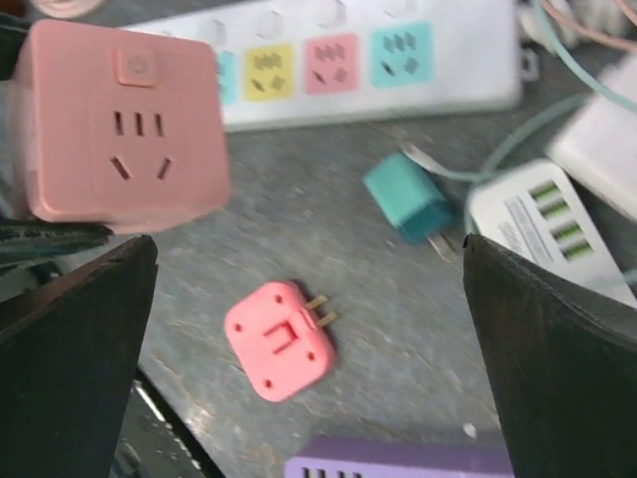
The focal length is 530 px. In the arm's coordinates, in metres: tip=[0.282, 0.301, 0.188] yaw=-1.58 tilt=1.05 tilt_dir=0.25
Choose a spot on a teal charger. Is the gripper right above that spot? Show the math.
Teal charger: pixel (411, 199)
Going straight down, the gripper lands at: (433, 246)
Gap right in the image ≈ -0.003 m
Gap up in the image ≈ 0.024 m
Image right, in the arm's axes = (cos(yaw), sin(yaw)) = (cos(-1.58), sin(-1.58)) = (-0.009, -1.000)
Image up, in the arm's axes = (-sin(yaw), cos(yaw)) = (1.000, -0.009)
Move = gap right * image right + gap up * image up = -0.003 * (-0.009, -1.000) + 0.024 * (1.000, -0.009) = (0.024, 0.003) m
New position = tip + move = (0.282, 0.301) + (0.024, 0.003) = (0.306, 0.304) m
Distance to move = sqrt(0.024^2 + 0.003^2) = 0.024 m
Lined up (within 0.02 m)? 0.024 >= 0.02, so no
